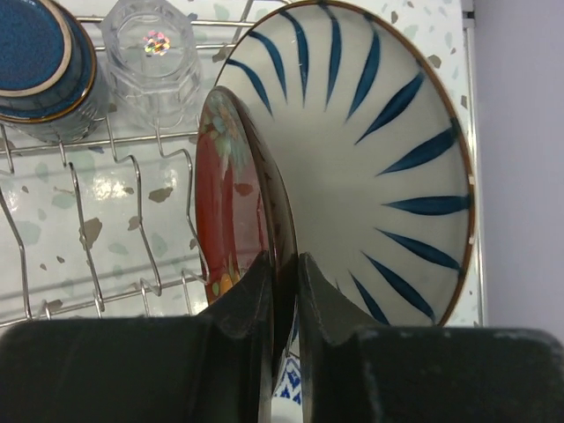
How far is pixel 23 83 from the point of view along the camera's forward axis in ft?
0.49

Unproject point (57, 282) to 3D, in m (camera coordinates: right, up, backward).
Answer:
(-0.171, -0.048, -0.253)

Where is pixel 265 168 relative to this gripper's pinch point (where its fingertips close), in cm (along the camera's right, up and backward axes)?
(-0.8, 3.7, 1.3)

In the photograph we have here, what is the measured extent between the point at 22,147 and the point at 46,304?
113mm

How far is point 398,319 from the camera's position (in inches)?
6.66

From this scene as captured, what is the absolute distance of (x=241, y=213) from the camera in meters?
0.18

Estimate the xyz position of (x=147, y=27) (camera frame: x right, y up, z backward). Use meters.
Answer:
(-0.073, 0.098, -0.178)

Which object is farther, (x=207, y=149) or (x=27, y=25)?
(x=207, y=149)

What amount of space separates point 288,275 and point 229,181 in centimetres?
7.8

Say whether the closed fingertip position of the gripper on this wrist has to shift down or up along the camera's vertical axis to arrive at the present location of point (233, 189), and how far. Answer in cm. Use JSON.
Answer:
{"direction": "up", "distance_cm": 3.3}

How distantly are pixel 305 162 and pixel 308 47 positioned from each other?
0.06 metres

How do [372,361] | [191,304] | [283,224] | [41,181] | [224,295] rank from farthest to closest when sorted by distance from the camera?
[191,304] > [41,181] > [283,224] > [224,295] > [372,361]

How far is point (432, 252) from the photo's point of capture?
0.15 m

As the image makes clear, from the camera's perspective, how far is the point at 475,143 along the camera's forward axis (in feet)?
1.36

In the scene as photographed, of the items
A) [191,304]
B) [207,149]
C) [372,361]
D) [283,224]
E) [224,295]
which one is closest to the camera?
[372,361]

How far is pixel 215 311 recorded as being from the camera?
8.4cm

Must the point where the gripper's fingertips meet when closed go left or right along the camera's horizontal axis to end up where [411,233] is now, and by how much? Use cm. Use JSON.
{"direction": "right", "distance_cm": 5.6}

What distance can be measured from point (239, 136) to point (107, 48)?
9.0 centimetres

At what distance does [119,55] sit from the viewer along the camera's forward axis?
0.18m

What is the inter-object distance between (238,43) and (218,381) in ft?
0.68

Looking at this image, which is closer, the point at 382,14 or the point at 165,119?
the point at 165,119

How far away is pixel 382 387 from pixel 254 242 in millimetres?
149

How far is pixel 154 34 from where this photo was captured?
0.18 m

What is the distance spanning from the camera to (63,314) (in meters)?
0.26

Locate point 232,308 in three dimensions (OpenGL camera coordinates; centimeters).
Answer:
(-1.4, -2.3, -8.5)

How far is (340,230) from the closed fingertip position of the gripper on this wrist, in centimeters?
5.0

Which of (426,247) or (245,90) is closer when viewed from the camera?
(426,247)
